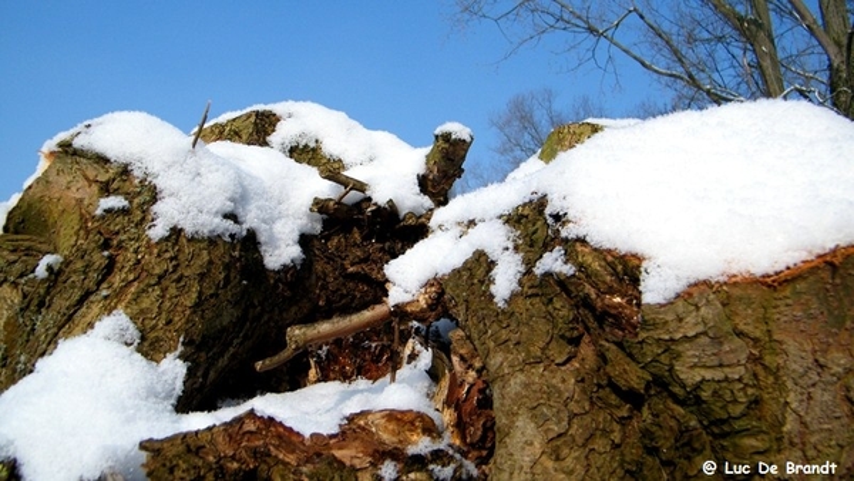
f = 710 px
- how far away is the wood splinter at (355, 325) from the camera in this shot
Give it in cm. Round it.
- 82 cm.
- What's the depth to pixel (580, 254) (cm)? Round it.
- I'd say 67 cm.
- Depth of pixel (217, 214) from the viewer (cm)? Round it.
- It's about 92 cm away.
- What's the camera's distance to pixel (57, 199) (cm)? Round it.
- It's about 92 cm away.
- Quick one: depth of pixel (328, 221) (cm)? Round it.
- I'd say 106 cm.
